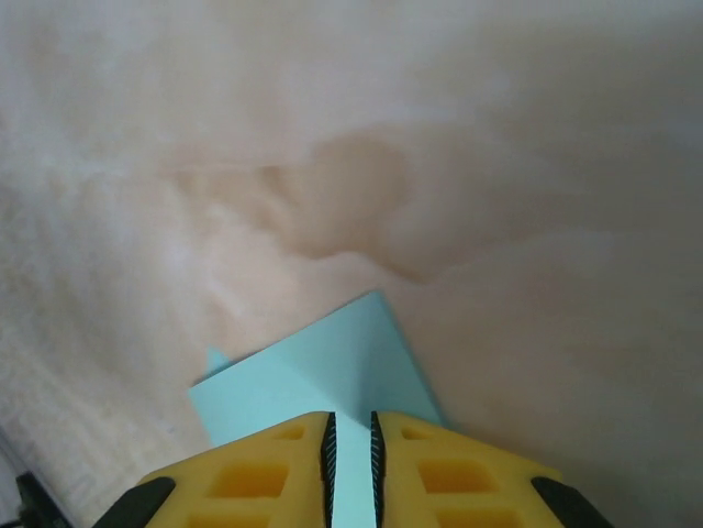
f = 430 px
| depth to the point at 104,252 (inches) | 6.5 |
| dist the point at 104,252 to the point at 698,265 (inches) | 7.0 |
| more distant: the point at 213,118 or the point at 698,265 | point at 213,118 |
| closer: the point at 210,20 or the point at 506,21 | point at 506,21 |
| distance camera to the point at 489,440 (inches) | 3.2 |
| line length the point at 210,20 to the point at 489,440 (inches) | 4.2 |
